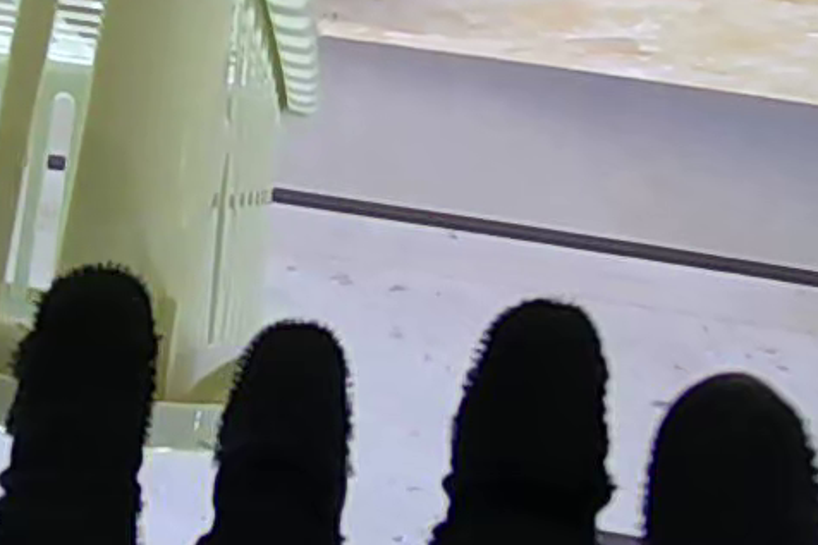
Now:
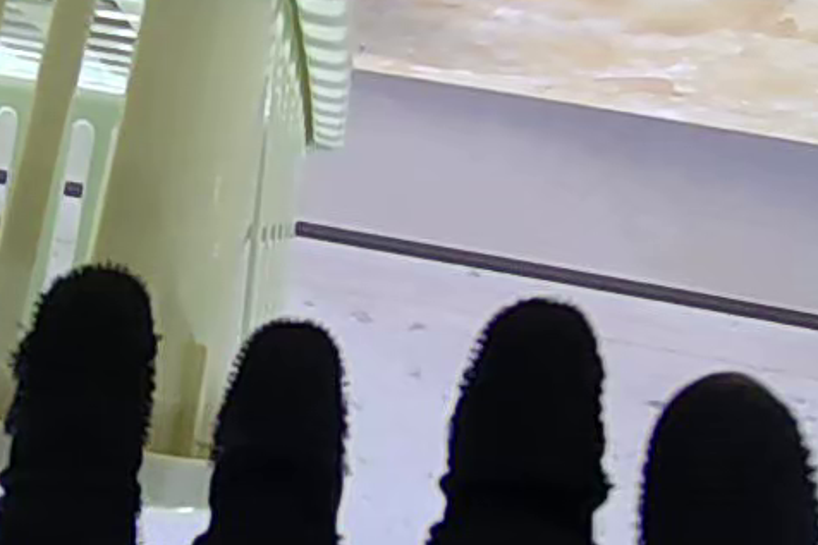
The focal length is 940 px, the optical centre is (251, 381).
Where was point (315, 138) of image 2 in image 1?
[289, 105]
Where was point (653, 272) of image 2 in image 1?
[627, 229]
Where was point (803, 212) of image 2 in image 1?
[771, 166]
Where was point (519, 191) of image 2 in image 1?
[494, 153]
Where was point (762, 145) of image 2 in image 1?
[730, 102]
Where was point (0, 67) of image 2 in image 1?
out of view
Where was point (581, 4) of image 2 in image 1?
out of view
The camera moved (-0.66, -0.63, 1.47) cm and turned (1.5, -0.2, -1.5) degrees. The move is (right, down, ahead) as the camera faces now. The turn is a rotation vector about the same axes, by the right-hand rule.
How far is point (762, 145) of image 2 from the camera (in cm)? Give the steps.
In image 1: (730, 102)
Lens distortion: small
Corrected for the turn = (730, 102) rotated by (-1.5, 0.2, 1.5) degrees = (737, 141)
Shift in x = 737 − 762 = -25 px
Pixels from centre = 737 − 251 = 486 px
Depth = (focal length × move right − pixels from centre × move ahead) / shift = (940 × (-0.66) − 486 × 1.47) / (-25) = (-620.4 − 714.42) / (-25) = -1334.82 / (-25) = 53.4 cm
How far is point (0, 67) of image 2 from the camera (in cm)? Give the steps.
In image 1: out of view, so can't triangulate
Estimated depth ≈ 21.3 cm
